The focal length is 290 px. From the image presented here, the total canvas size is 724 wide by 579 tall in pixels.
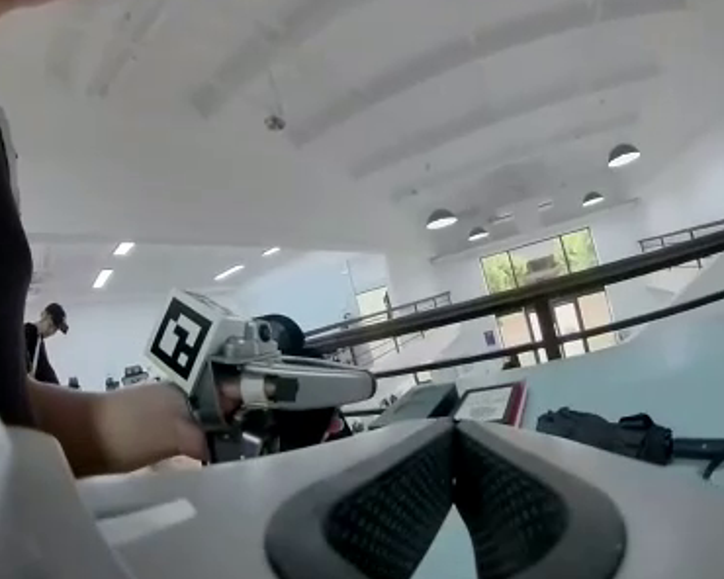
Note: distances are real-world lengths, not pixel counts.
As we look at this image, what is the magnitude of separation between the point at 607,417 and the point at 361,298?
6.91 m

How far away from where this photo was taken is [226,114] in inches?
128.88

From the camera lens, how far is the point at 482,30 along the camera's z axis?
2449 mm

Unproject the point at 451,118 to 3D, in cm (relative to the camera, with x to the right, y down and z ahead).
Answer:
(124.4, -266.8, 401.0)

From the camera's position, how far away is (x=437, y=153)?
15.958 feet

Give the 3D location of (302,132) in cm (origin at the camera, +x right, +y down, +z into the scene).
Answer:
(-94.5, -221.5, 406.2)

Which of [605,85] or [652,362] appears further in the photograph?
[605,85]

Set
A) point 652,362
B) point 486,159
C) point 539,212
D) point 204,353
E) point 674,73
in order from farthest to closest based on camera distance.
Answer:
point 539,212
point 486,159
point 674,73
point 652,362
point 204,353

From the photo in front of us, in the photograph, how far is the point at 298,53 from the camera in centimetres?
261.4

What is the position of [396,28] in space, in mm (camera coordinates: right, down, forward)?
(170, -2712, 2482)

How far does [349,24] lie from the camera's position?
240.2 cm

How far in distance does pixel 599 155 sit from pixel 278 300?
28.527ft

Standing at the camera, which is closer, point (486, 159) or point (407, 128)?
point (407, 128)

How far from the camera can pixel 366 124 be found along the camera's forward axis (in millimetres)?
4060

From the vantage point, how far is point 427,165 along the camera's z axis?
5.20m

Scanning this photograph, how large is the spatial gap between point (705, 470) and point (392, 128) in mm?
4844

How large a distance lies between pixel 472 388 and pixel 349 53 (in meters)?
3.54

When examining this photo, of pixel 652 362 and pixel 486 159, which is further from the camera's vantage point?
pixel 486 159

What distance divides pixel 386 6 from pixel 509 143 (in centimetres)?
348.4

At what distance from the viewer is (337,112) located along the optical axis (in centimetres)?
374.2

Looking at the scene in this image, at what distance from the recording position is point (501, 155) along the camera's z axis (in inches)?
194.91

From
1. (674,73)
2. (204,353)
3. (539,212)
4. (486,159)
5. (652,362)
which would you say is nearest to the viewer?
(204,353)

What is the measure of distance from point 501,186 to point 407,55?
4.16 metres
